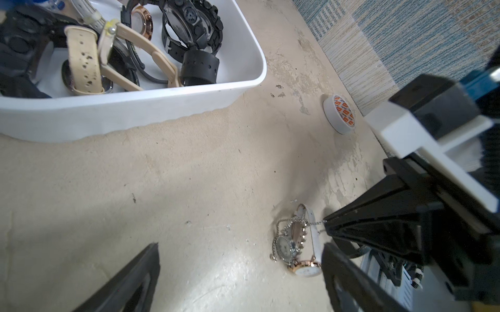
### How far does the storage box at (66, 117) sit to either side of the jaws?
For the storage box at (66, 117): 9.3 cm left.

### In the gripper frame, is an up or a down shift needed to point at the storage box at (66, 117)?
It's up in the gripper's frame.

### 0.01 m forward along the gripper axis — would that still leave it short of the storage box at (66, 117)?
yes

